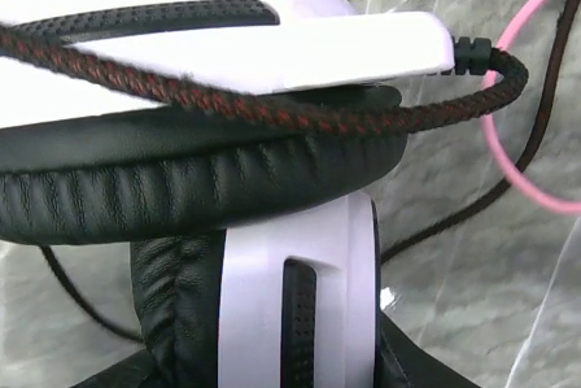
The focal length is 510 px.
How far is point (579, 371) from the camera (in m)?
0.209
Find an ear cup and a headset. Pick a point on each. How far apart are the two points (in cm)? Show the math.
Ear cup: pixel (158, 171), depth ≈ 8.0 cm
Headset: pixel (248, 222), depth ≈ 9.1 cm
Difference in the image plane ≈ 1.5 cm
Depth difference = 9.1 - 8.0 = 1.1 cm
Total distance = √(difference in the image plane² + depth difference²) = √(1.5² + 1.1²) = 1.9 cm
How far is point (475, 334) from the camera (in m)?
0.216
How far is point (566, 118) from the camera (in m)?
0.190
